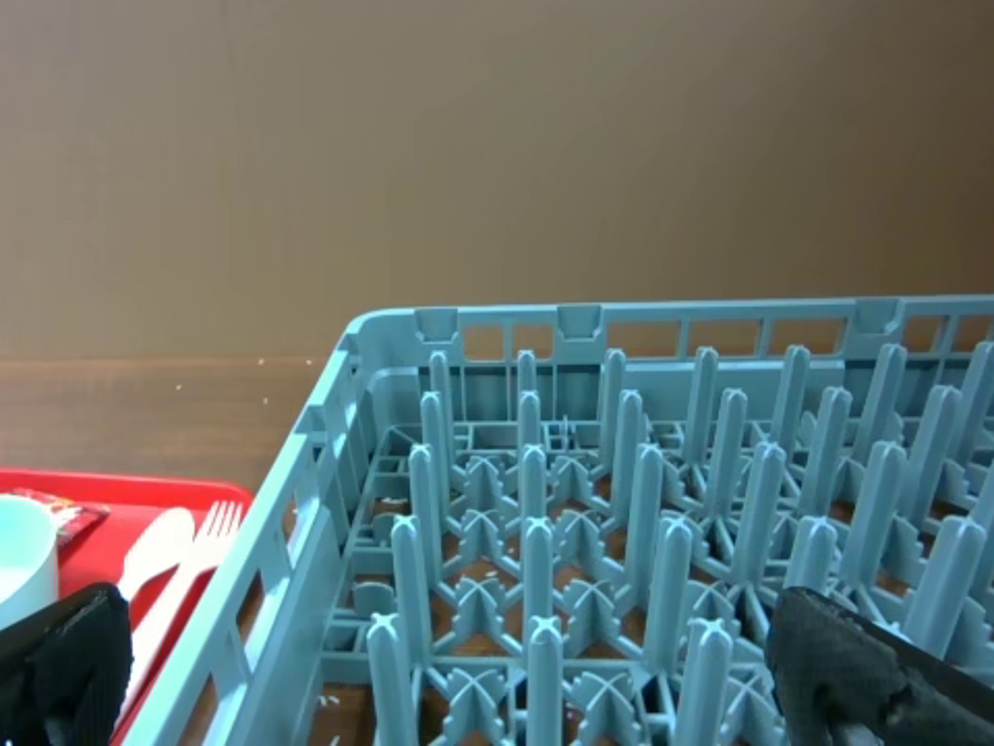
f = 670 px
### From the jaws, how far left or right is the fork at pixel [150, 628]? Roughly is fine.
That's 15cm to the left.

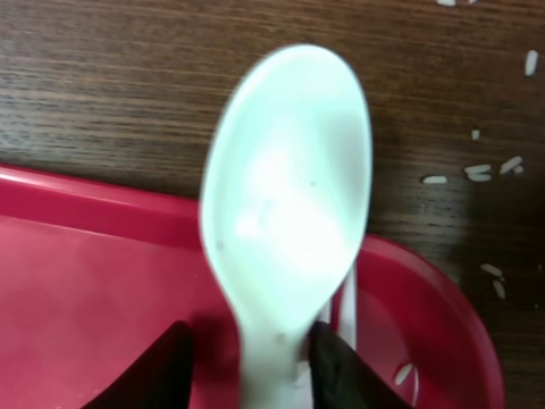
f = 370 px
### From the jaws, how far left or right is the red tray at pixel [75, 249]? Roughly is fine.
That's 5cm to the left.

